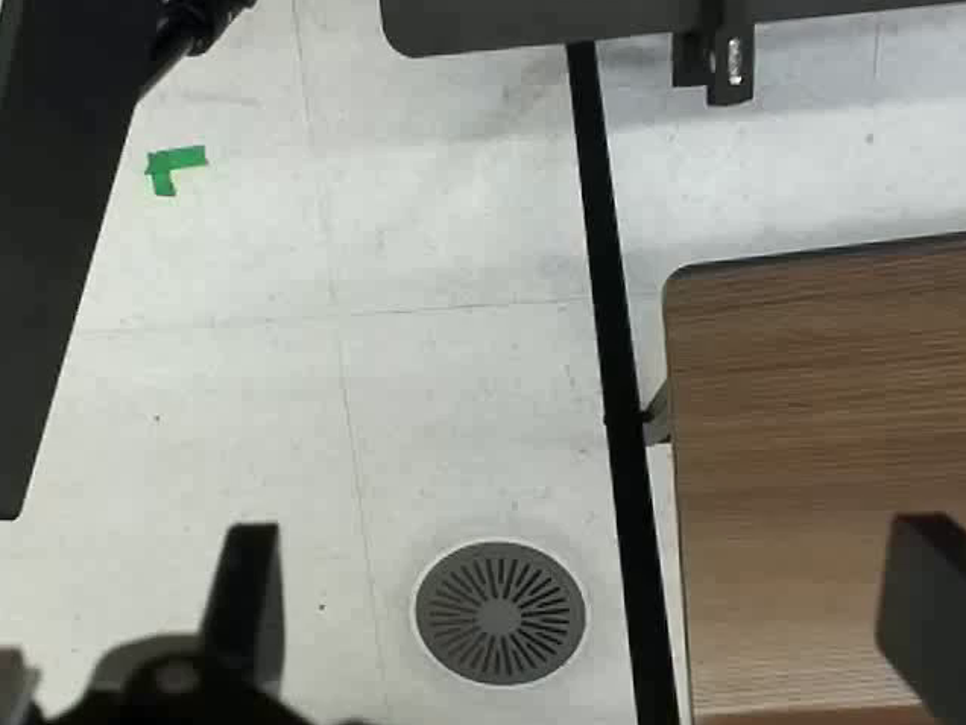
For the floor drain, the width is 25.3 cm.
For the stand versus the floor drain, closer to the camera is the stand.
